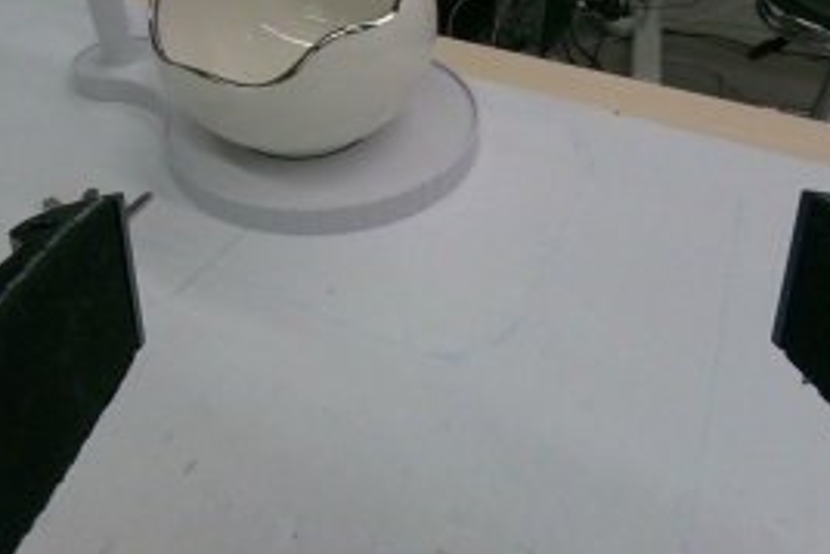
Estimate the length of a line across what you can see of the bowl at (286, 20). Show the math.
Real size ≈ 13.1 cm
Edges: (150, 29), (435, 29)
Apparent size = 435 - 150 = 285 px
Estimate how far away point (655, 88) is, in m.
0.441
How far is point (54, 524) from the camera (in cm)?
20.6
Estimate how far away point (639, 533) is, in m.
0.203
